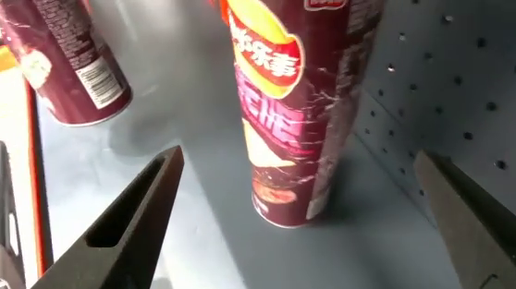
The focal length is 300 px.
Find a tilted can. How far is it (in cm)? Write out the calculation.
Position in the image: (65, 55)
Endpoints: (25, 76), (98, 34)
Apparent size = √((98 − 25)² + (76 − 34)²) = 84 px
True size ≈ 6.0 cm
Distance from the camera = focal length × true size / apparent size = 300 × 6.0 / 84 = 21.4 cm
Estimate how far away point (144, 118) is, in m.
0.329
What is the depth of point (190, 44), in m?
0.394
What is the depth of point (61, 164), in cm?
29.9
